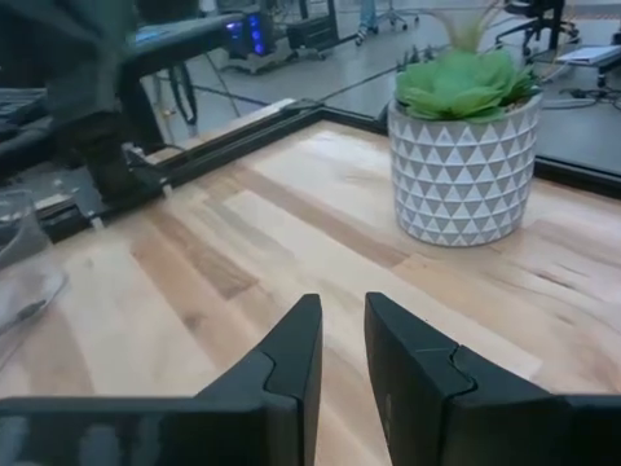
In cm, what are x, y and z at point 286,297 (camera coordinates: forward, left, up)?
(39.7, 2.3, -6.1)

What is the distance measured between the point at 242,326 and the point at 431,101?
0.25 m

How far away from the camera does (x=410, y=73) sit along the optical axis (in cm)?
36.9

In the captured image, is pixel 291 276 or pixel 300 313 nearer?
pixel 300 313

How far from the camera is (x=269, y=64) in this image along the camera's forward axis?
484.3cm

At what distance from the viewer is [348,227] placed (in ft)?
1.55

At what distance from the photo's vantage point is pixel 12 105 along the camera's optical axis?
0.88 m

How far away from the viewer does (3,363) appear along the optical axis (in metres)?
0.39

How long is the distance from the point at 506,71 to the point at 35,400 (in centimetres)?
38.6

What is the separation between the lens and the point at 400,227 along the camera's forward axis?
456 mm

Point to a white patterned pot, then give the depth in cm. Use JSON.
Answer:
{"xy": [466, 155], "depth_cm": 35.1}

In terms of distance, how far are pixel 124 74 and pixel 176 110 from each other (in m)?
0.54

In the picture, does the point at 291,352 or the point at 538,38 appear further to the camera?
the point at 538,38

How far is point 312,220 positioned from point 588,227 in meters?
0.28

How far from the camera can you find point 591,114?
2.49m

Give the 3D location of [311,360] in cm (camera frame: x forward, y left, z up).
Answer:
(6.9, 0.0, -2.1)

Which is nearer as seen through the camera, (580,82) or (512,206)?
(512,206)

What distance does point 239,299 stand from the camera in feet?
1.33
